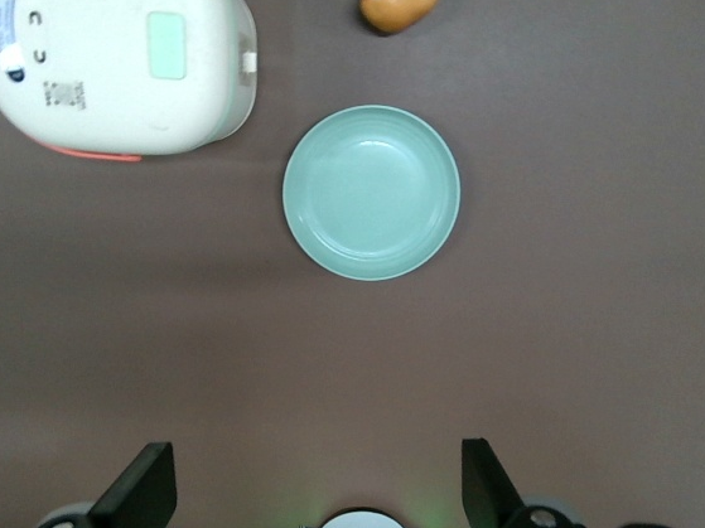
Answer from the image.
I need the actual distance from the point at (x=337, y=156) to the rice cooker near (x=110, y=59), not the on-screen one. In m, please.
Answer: 0.254 metres
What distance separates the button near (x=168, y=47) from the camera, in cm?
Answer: 35.2 centimetres
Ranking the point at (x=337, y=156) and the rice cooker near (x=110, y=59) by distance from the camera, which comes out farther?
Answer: the point at (x=337, y=156)
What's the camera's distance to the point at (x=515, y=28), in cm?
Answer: 51.3 centimetres
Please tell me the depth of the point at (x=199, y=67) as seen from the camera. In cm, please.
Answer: 36.0 centimetres
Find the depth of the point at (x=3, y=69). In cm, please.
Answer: 35.7 centimetres
